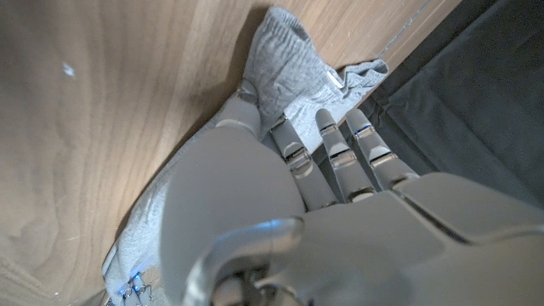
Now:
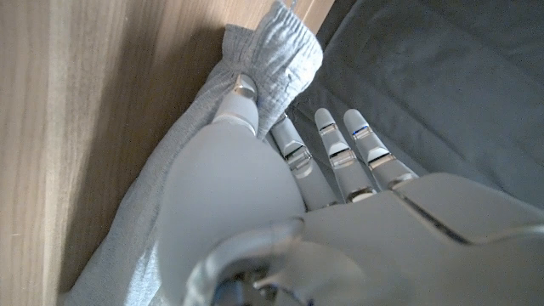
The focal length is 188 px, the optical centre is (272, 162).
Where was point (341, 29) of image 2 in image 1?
[484, 20]
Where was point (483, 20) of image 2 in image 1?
out of view
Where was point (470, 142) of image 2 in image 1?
out of view
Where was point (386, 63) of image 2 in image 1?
out of view
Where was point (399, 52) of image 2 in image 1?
out of view
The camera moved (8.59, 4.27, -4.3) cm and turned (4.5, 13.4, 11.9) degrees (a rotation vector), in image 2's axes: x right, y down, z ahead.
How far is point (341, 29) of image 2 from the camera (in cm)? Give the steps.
In image 1: (484, 20)
Lens distortion: small, but non-square pixels can throw off triangulation
Depth ~ 59.4 cm
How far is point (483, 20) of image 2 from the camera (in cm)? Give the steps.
In image 1: out of view, so can't triangulate
Depth ~ 47.9 cm
